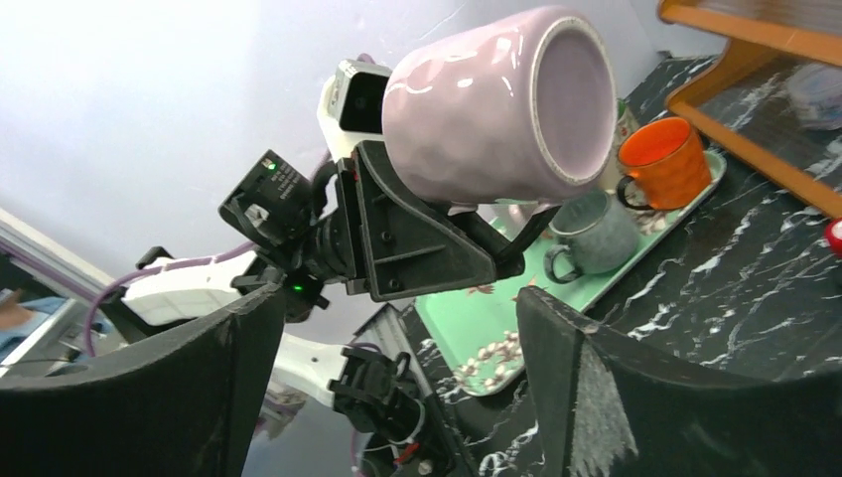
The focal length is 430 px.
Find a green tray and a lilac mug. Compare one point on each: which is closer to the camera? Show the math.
Green tray: at (469, 318), depth ≈ 67.4 cm
Lilac mug: at (500, 103), depth ≈ 16.7 cm
Depths: 16.7 < 67.4
Closer: lilac mug
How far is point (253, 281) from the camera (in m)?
0.382
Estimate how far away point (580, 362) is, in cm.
9.3
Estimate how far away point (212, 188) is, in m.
0.714
